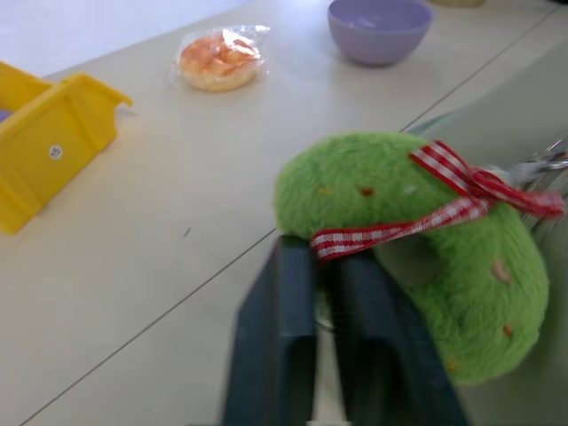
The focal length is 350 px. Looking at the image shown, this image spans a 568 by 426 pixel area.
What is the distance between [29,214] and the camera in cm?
29.9

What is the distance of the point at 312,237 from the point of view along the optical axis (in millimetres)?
83

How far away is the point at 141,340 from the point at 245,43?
374 mm

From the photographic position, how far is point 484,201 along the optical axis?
0.076 metres

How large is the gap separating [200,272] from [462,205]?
22.0 centimetres

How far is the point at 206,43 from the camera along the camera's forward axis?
0.431 metres

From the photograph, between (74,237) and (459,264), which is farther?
(74,237)

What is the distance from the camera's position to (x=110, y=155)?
356 millimetres

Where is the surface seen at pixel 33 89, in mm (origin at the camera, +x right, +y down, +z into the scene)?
(-263, -132, 364)

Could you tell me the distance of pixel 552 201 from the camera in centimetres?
7.7

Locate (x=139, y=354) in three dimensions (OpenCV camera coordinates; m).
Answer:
(-0.093, 0.091, 0.225)

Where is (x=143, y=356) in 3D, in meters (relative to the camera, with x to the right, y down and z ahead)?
(-0.091, 0.092, 0.224)

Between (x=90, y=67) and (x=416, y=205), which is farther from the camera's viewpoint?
(x=90, y=67)

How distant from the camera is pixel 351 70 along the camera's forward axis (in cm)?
46.3

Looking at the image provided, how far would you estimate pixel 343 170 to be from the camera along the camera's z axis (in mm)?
82

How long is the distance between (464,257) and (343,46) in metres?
0.434

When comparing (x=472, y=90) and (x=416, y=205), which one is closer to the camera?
(x=416, y=205)

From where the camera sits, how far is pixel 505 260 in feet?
0.245

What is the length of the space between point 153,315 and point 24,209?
0.515 ft

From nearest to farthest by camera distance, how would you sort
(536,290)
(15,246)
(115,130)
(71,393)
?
(536,290) → (71,393) → (15,246) → (115,130)

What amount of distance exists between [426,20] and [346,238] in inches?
18.85

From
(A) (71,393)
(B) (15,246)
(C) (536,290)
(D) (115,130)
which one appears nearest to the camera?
(C) (536,290)

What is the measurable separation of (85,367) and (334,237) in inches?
8.55
